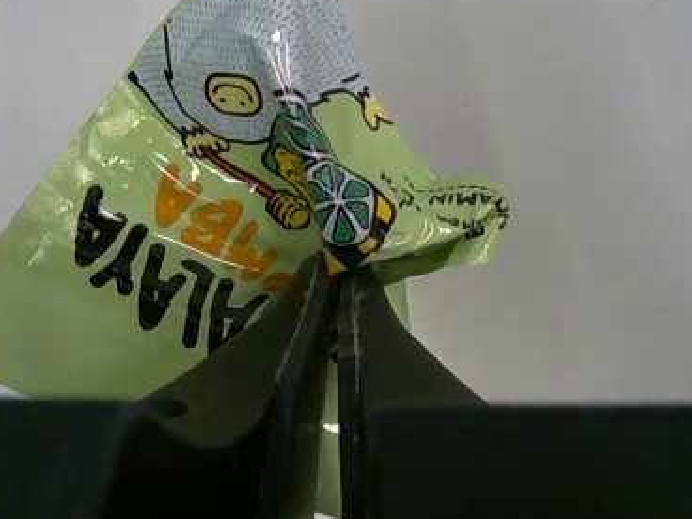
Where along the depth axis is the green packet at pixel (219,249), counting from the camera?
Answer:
138 mm
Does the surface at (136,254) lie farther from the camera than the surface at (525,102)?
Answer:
no
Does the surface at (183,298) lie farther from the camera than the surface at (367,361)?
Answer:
yes
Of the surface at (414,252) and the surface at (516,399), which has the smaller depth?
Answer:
the surface at (414,252)
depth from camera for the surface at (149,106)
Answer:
139 mm
